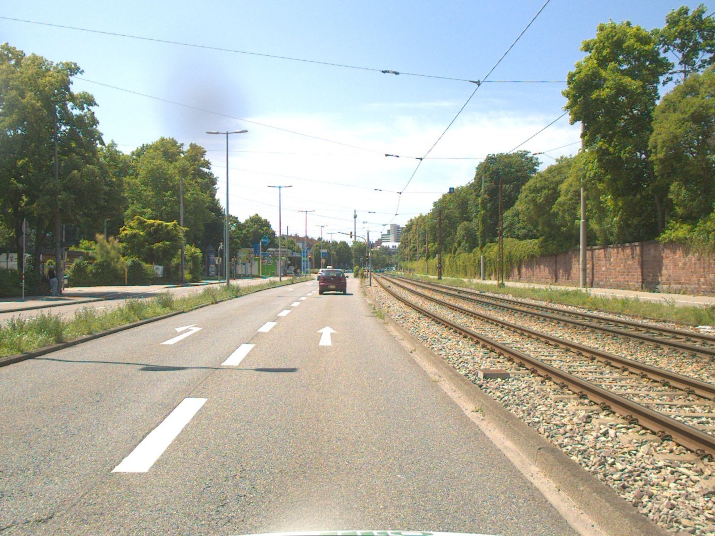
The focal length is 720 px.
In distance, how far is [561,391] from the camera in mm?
8259

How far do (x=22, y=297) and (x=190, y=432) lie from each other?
1257 inches

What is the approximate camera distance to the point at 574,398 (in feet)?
25.6

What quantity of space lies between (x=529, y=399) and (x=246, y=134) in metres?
34.2

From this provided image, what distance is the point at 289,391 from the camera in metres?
8.63

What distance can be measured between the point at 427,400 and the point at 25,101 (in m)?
40.7

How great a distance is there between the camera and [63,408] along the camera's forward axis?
7.38 metres

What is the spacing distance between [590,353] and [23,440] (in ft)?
30.3

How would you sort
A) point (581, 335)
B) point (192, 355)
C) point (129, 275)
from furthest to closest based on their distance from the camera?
point (129, 275), point (581, 335), point (192, 355)

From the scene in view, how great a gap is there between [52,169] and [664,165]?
38.2 m

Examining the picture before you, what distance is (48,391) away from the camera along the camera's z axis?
828 cm

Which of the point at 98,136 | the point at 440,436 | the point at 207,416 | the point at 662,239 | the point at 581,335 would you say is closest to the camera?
the point at 440,436

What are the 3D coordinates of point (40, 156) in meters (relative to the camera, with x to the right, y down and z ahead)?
(-18.73, -6.31, 42.13)

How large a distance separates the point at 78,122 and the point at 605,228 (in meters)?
32.9

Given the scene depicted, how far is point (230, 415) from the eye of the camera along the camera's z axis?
719 centimetres

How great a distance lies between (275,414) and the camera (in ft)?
24.0

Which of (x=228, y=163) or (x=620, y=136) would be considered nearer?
(x=620, y=136)

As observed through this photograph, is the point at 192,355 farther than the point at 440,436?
Yes

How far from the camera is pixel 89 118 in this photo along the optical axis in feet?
154

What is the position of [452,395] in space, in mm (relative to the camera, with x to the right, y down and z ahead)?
(1125, 1440, 8631)

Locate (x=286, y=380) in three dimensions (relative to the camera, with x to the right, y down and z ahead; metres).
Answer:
(-0.94, 1.42, 9.52)

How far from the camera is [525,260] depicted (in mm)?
58142

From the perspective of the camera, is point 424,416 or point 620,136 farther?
point 620,136
